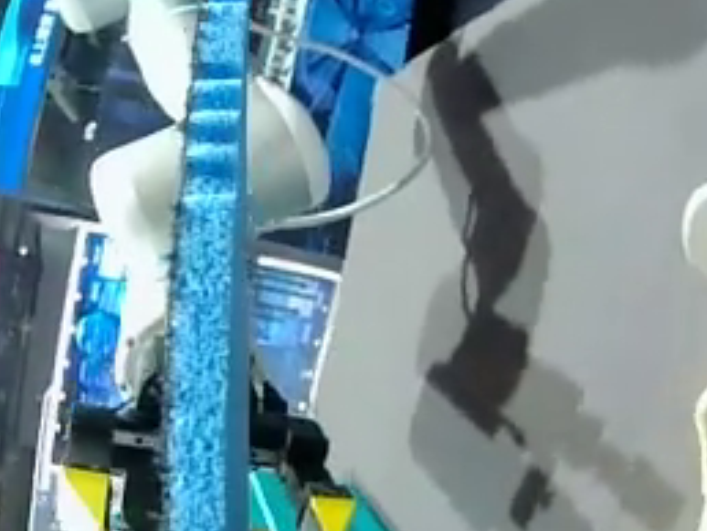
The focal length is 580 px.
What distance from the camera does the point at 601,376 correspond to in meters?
0.38

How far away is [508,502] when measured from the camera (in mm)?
436

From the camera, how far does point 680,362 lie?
1.034 feet

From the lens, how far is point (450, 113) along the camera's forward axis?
70.8 cm

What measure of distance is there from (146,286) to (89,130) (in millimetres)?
2446

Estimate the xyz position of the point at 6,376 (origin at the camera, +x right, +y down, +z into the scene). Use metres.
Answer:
(-3.466, 1.077, 5.016)

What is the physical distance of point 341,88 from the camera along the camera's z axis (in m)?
2.33

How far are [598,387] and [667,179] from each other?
0.15m

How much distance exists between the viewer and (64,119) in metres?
2.40

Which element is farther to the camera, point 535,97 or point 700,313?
point 535,97

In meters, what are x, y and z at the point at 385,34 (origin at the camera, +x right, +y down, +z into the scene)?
(0.170, -1.049, 2.494)

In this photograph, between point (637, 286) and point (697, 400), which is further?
point (637, 286)

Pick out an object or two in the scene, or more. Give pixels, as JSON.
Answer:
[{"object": "insole", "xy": [209, 327]}]

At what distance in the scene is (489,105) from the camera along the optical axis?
61.9 centimetres

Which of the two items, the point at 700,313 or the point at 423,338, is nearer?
the point at 700,313

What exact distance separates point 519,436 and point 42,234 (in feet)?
19.09

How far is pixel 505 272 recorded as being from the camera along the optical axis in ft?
1.74

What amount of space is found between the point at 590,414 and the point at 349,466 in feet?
1.49
